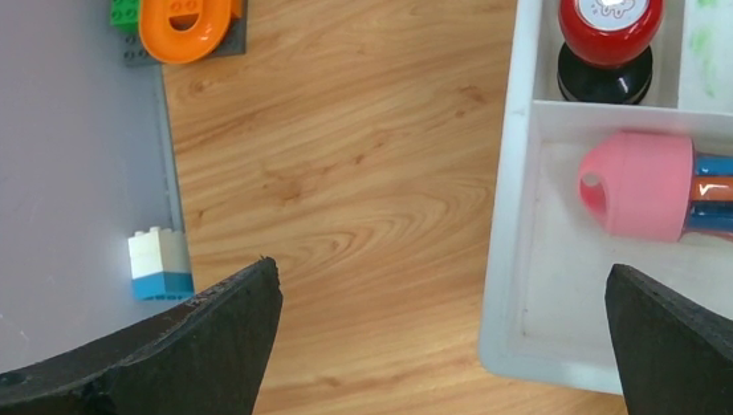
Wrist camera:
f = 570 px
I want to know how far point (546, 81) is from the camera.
232mm
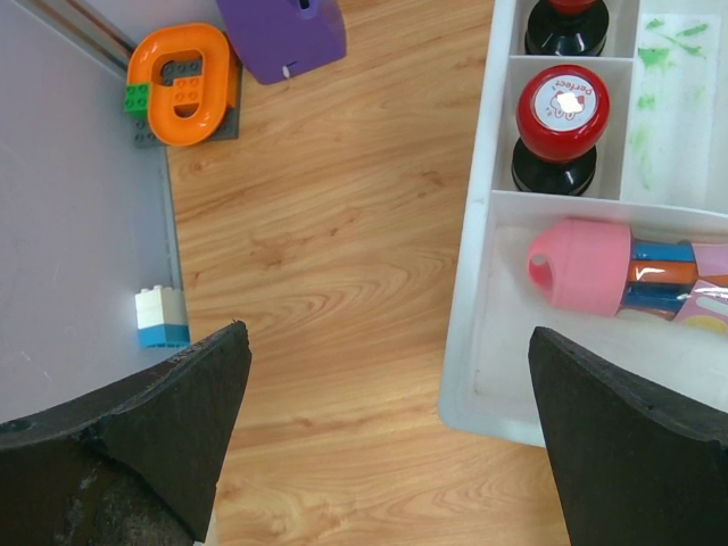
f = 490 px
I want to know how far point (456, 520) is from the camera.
429mm
